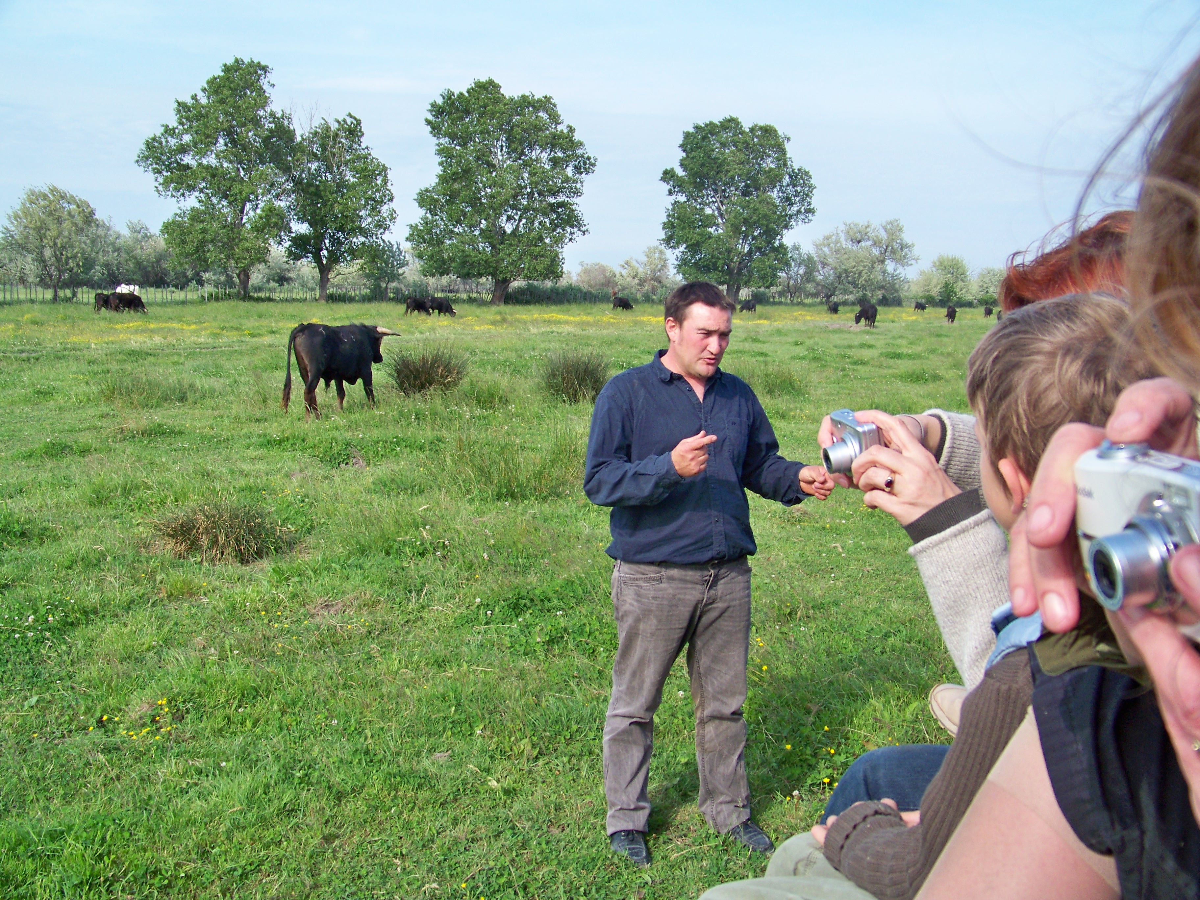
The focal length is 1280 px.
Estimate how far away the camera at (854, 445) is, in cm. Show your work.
Edge pixels: (848, 409), (848, 474)
Real size ~ 7.5 cm
Size in pixels = 474 - 409 = 65 px
Distance from the camera = focal length * real size / size in pixels = 1280 * 7.5 / 65 = 147.7 cm
